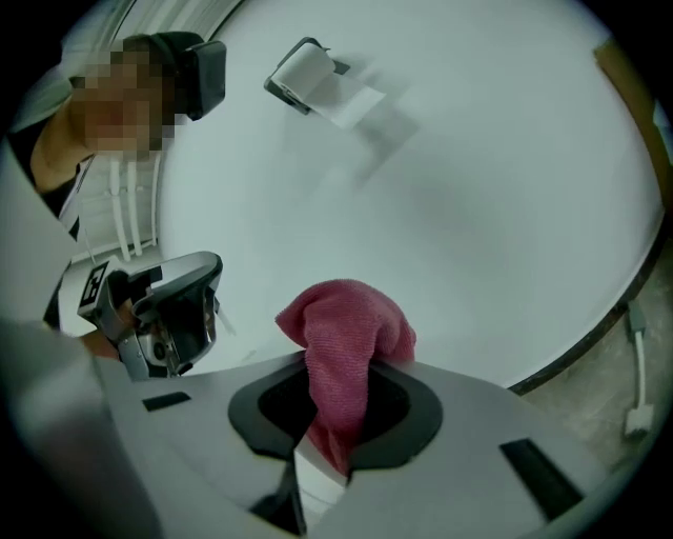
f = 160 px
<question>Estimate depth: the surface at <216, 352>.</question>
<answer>About 124.2 centimetres.</answer>
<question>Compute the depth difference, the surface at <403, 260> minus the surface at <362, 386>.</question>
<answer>About 23.7 centimetres.</answer>
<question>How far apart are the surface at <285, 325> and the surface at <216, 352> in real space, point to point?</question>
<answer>About 181.6 centimetres.</answer>
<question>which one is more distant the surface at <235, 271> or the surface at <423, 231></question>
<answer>The surface at <235, 271>.</answer>
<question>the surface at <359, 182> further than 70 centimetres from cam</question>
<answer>No.</answer>
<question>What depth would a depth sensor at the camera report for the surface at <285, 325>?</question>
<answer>About 10.2 centimetres.</answer>
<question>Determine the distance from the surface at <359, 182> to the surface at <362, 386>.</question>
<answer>About 33.5 centimetres.</answer>
